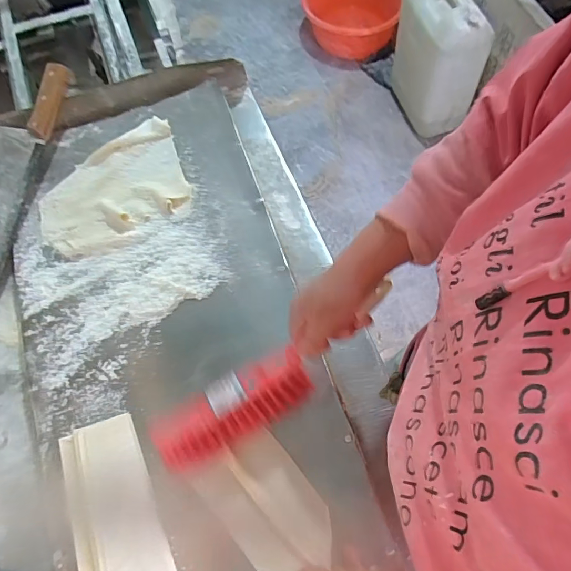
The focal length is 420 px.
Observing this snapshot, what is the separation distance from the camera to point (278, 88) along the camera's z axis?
2.250m

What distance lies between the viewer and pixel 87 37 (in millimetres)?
2057

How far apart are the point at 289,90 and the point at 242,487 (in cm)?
211.2

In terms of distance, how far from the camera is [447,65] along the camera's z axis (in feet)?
5.531

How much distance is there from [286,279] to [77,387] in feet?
0.954

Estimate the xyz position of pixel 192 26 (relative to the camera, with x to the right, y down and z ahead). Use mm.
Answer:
(-411, -1206, 2363)

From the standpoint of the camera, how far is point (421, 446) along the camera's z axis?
284 millimetres

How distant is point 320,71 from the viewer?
225.9 cm

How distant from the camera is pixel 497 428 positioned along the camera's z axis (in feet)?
0.628

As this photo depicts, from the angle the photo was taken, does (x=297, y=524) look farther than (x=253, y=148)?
No

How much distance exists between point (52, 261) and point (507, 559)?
64.6 cm

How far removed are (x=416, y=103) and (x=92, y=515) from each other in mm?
1909

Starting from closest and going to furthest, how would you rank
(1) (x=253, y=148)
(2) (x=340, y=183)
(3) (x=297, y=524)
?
(3) (x=297, y=524)
(1) (x=253, y=148)
(2) (x=340, y=183)

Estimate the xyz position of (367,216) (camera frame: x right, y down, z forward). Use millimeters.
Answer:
(343, -262, 1730)

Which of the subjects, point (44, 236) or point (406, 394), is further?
point (44, 236)

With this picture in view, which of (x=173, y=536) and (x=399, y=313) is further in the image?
(x=399, y=313)

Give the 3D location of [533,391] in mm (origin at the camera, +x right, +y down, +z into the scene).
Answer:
(118, 50, 179)

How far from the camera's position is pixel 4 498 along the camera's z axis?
0.517m

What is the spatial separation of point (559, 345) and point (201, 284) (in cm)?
47.3

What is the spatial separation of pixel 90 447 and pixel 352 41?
2.146 metres

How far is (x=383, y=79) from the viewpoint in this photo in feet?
7.245

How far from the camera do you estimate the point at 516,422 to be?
0.592 ft

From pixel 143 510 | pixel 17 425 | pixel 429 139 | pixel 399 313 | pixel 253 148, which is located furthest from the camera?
pixel 429 139
